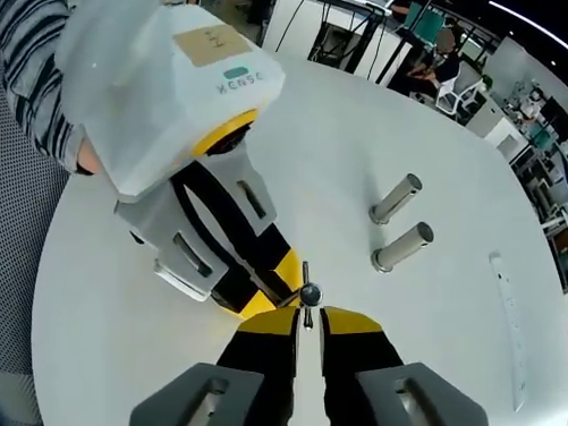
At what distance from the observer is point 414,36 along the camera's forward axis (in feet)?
3.692

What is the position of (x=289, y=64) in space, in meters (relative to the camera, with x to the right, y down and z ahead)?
(0.008, -0.289, 0.402)

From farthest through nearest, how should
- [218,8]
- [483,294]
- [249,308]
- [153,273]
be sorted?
[218,8] > [483,294] > [153,273] > [249,308]

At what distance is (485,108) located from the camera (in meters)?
2.081

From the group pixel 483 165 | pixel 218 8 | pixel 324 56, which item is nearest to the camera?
pixel 483 165

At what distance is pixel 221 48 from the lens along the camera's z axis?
0.056 m

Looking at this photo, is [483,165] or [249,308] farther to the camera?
[483,165]

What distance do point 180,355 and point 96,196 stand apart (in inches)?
6.06

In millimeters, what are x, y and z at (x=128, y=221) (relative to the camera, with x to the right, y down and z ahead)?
(-70, 5, 92)

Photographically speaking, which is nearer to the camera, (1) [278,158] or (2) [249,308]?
(2) [249,308]

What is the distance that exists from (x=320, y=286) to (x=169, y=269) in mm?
125

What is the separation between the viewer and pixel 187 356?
13.4 cm

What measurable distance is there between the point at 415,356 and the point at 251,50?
0.838 feet

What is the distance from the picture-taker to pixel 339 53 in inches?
79.45

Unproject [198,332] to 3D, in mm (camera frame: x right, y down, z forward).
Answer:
(-60, 84, 146)

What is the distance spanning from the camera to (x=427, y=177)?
0.326 m

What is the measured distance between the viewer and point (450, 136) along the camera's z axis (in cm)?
47.2

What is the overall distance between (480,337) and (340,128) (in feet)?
1.150

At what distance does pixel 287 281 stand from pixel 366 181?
17.7cm

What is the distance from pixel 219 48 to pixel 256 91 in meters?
0.018

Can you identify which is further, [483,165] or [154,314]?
[483,165]

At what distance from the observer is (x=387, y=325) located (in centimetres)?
18.4

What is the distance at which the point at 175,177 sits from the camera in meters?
0.109
